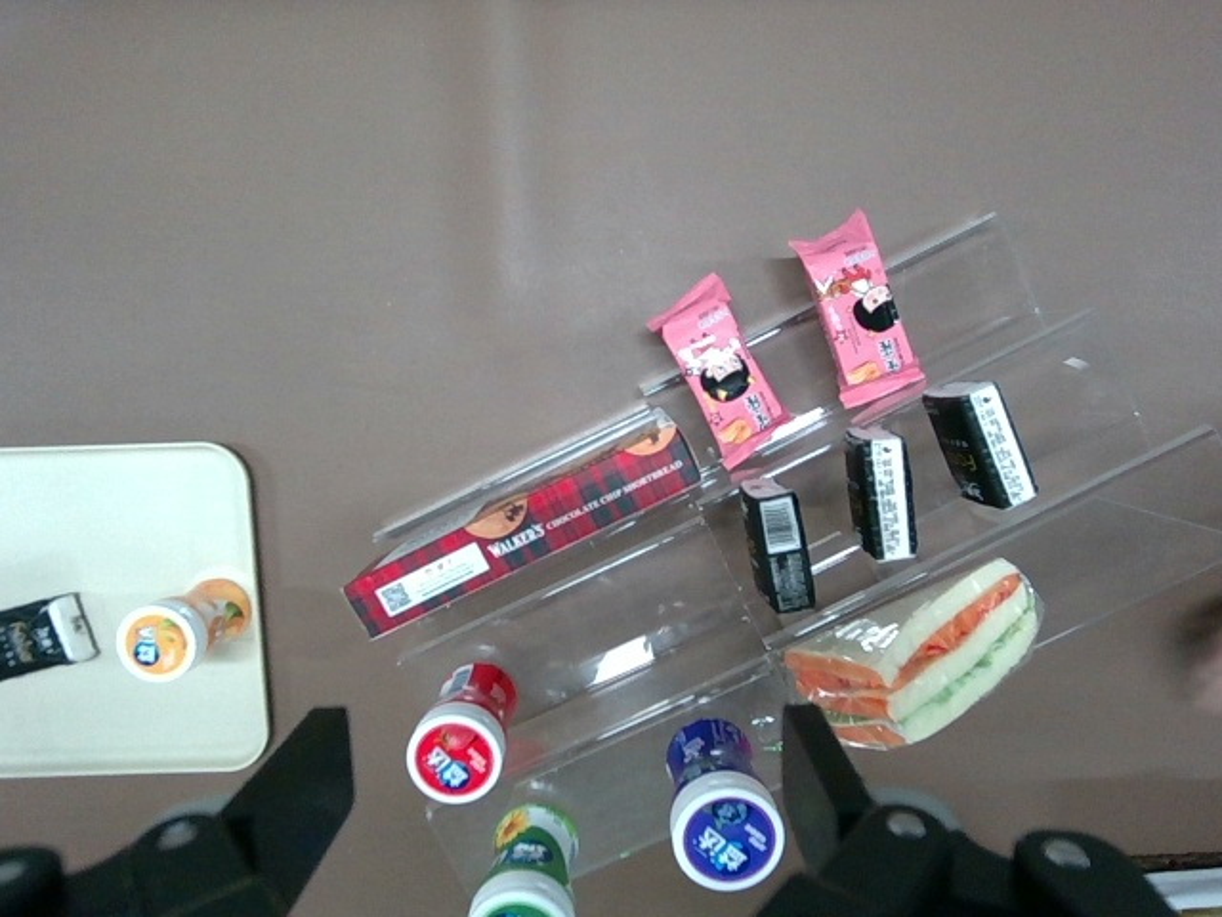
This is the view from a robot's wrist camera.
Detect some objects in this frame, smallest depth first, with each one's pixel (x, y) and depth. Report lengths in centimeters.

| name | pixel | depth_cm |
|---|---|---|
| packaged sandwich | [900, 673] | 34.7 |
| green labeled bottle | [535, 849] | 39.8 |
| red labeled bottle | [457, 751] | 41.6 |
| black small box | [877, 459] | 42.5 |
| black small box | [978, 440] | 42.7 |
| black small box | [776, 537] | 43.4 |
| red plaid cookie box | [638, 472] | 45.9 |
| pink snack packet | [846, 276] | 48.8 |
| pink snack packet | [701, 333] | 49.3 |
| orange labeled bottle | [167, 639] | 50.0 |
| clear plastic display stand | [963, 297] | 55.4 |
| white tray | [119, 528] | 57.6 |

